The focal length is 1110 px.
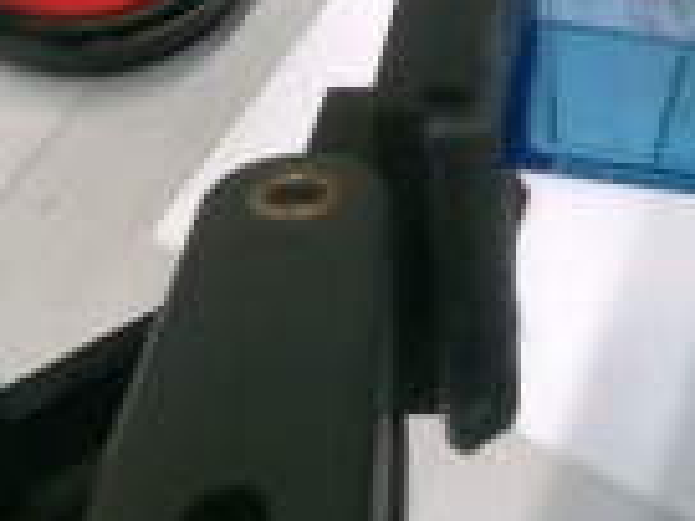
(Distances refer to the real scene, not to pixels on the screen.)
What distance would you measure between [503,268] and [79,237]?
0.143 metres

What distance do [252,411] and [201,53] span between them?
0.592 ft

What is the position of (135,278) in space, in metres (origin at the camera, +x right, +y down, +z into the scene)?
(-0.037, 0.003, 0.212)

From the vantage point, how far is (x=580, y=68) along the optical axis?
81 millimetres

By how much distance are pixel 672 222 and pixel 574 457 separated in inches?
2.09

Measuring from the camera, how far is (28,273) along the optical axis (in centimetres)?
21.2

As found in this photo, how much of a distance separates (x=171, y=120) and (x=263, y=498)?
0.178 metres

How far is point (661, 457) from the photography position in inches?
7.87

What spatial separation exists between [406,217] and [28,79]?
161 millimetres

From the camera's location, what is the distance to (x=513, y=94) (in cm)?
8.4

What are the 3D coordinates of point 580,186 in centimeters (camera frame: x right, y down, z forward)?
(4.7, -1.5, 22.2)

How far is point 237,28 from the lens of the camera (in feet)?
0.771

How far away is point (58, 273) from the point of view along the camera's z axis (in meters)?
0.212

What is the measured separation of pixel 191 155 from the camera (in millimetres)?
223

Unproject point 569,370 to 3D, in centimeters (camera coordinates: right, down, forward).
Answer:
(4.2, 2.0, 20.6)

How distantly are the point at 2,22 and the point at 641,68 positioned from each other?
16.6cm

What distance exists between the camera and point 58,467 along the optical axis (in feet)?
0.248

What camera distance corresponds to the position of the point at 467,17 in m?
0.096
